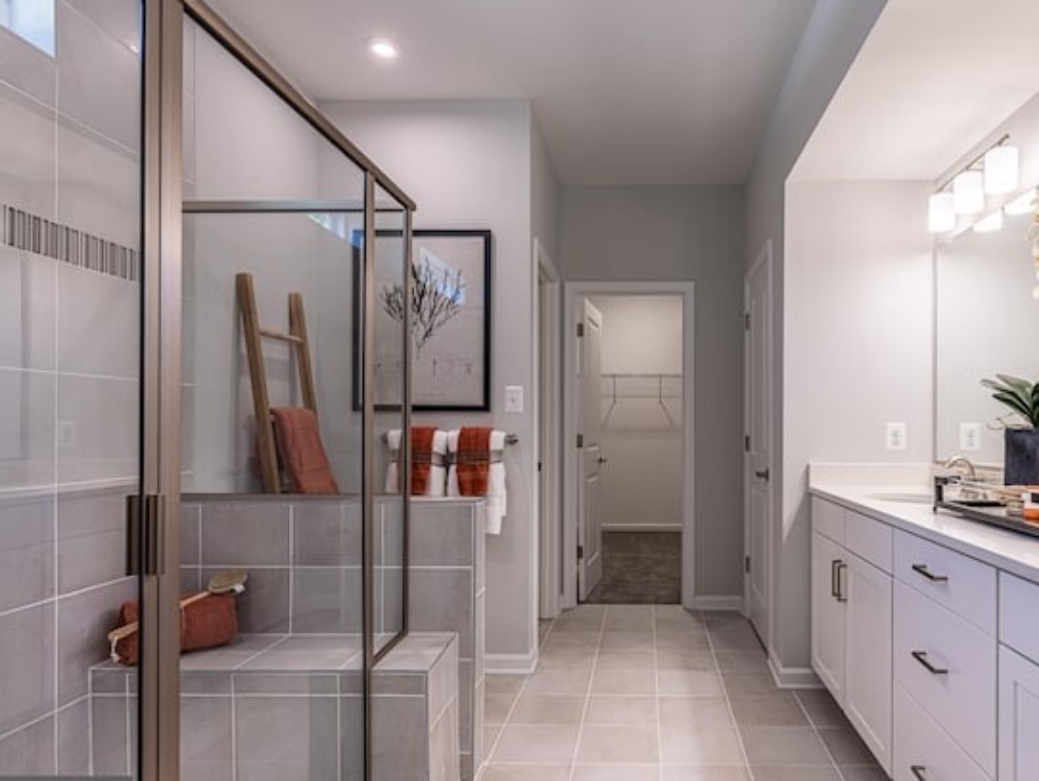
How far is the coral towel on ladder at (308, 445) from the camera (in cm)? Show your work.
Endpoints: (288, 406), (314, 494)
Actual size ~ 22.9 cm
Apparent size = sqrt((314 - 288)**2 + (494 - 406)**2) = 92 px
Focal length ~ 680 px
Distance from the camera = focal length * actual size / apparent size = 680 * 22.9 / 92 = 169.3 cm
